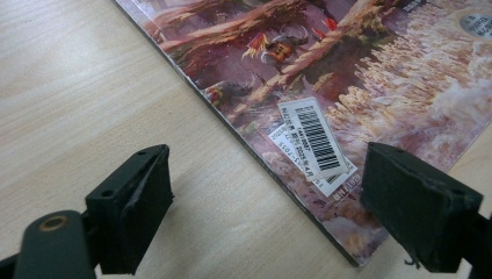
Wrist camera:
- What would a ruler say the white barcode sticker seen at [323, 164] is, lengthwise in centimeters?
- 3.9 centimetres
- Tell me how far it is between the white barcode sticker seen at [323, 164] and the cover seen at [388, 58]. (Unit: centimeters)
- 7.8 centimetres
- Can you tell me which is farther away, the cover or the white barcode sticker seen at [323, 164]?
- The cover
